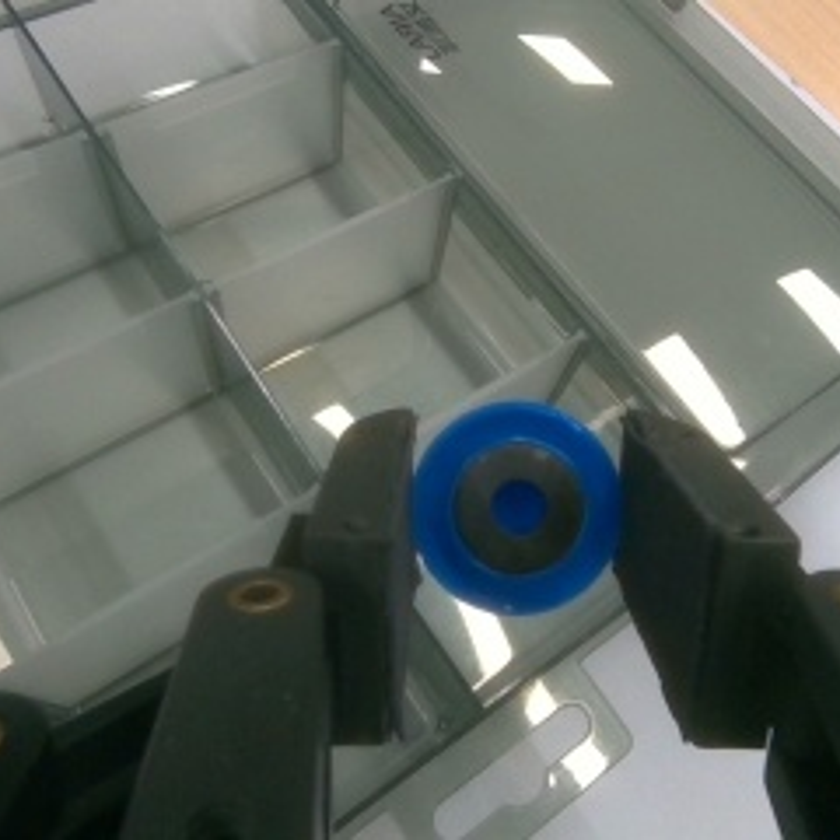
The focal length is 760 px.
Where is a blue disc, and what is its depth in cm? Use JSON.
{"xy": [502, 428], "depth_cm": 9.0}
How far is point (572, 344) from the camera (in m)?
0.16
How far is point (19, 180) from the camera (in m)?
0.16
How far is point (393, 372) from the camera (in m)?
0.19
